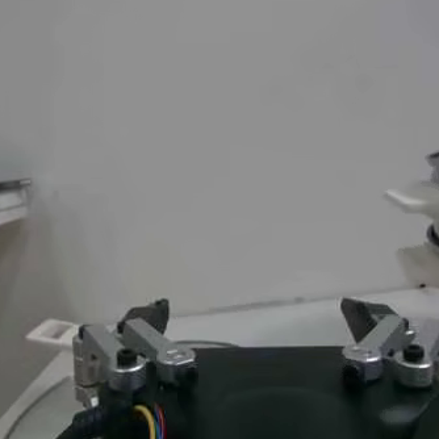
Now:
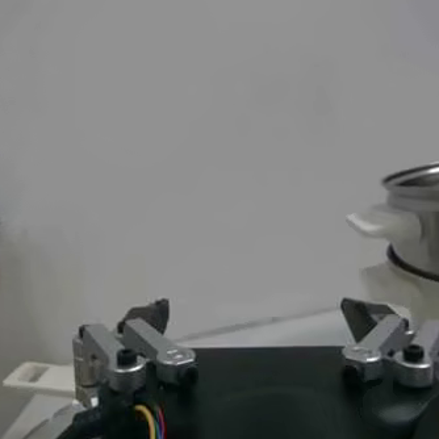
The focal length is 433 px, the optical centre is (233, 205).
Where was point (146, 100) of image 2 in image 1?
[182, 66]
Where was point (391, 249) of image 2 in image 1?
[432, 230]
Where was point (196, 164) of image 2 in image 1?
[229, 135]
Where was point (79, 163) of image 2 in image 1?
[112, 127]
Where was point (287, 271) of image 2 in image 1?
[316, 250]
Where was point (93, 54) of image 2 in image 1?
[132, 16]
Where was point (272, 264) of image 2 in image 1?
[301, 243]
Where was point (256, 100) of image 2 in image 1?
[296, 71]
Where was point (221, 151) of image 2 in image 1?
[256, 123]
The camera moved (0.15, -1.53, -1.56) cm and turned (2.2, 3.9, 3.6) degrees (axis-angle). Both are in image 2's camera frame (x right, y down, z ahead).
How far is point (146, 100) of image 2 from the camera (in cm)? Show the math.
In image 1: (182, 66)
Lens distortion: small
Without the rotation = (182, 66) rotated by (-2.2, -3.9, -3.6) degrees = (144, 87)
Shift in y = 87 - 100 = -13 px
Pixels from centre = 87 - 205 = -118 px
Depth = (focal length * move down - pixels from centre * move ahead) / shift = (433 * (-1.53) - (-118) * (-1.56)) / (-13) = (-662.49 - 184.08) / (-13) = -846.57 / (-13) = 65.1 cm
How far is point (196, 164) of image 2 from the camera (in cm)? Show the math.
In image 1: (229, 135)
Lens distortion: small
Without the rotation = (229, 135) rotated by (-2.2, -3.9, -3.6) degrees = (196, 153)
Shift in y = 153 - 164 = -11 px
Pixels from centre = 153 - 205 = -52 px
Depth = (focal length * move down - pixels from centre * move ahead) / shift = (433 * (-1.53) - (-52) * (-1.56)) / (-11) = (-662.49 - 81.12) / (-11) = -743.61 / (-11) = 67.6 cm
